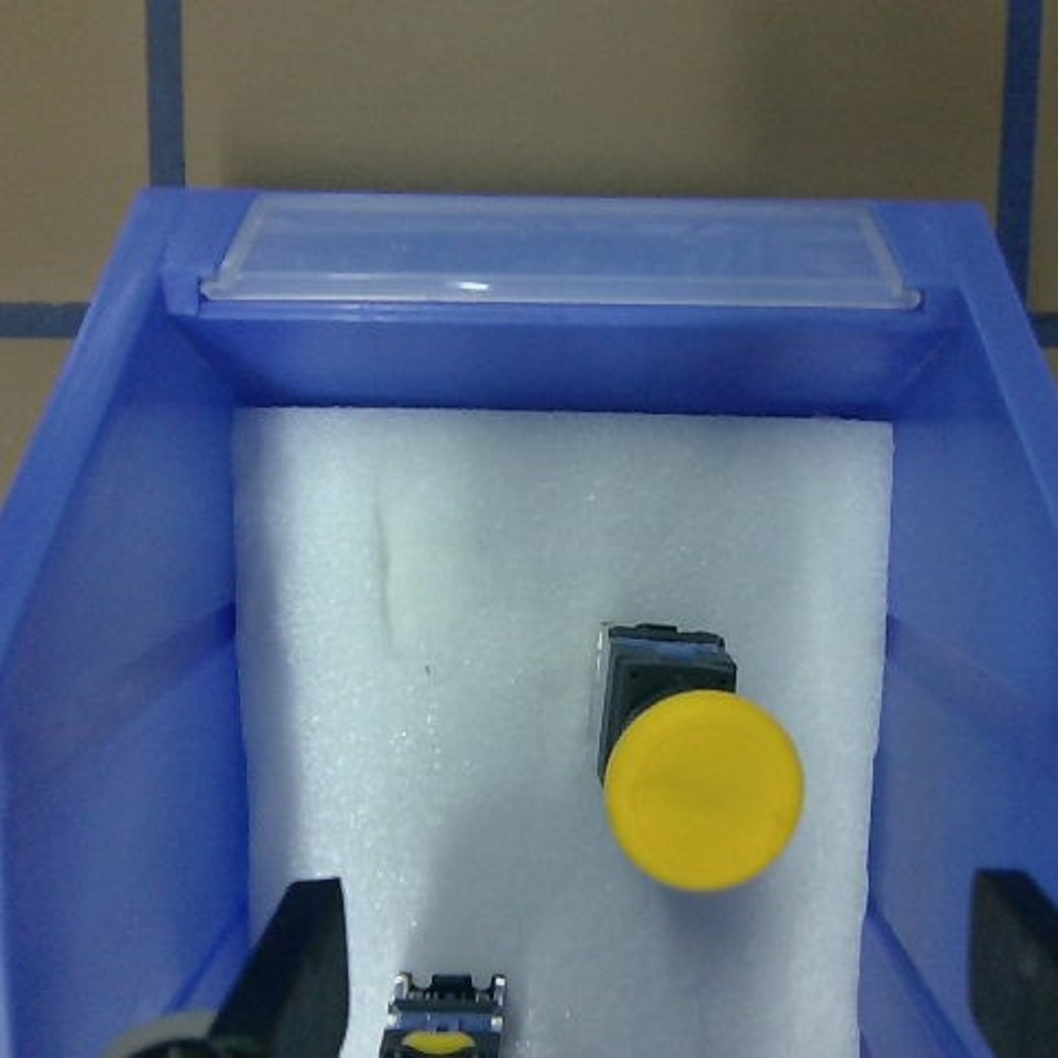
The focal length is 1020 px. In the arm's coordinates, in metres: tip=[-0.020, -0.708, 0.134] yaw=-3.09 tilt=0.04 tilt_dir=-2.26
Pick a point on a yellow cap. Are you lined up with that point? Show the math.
Yellow cap: pixel (704, 781)
Where the gripper would land: (631, 818)
Offset right in the picture ≈ 0.014 m
Offset up in the picture ≈ 0.007 m
Picture right, in the arm's axes = (cos(yaw), sin(yaw)) = (cos(-3.09), sin(-3.09)) = (-0.999, -0.052)
Picture up, in the arm's axes = (-sin(yaw), cos(yaw)) = (0.052, -0.999)
Move = offset right · picture right + offset up · picture up = 0.014 · (-0.999, -0.052) + 0.007 · (0.052, -0.999) = (-0.014, -0.008) m
New position = tip + move = (-0.020, -0.708) + (-0.014, -0.008) = (-0.034, -0.716) m
Length of the move = √((-0.014)² + (-0.008)²) = 0.016 m
Lined up (within 0.02 m)? 0.016 < 0.02, so yes
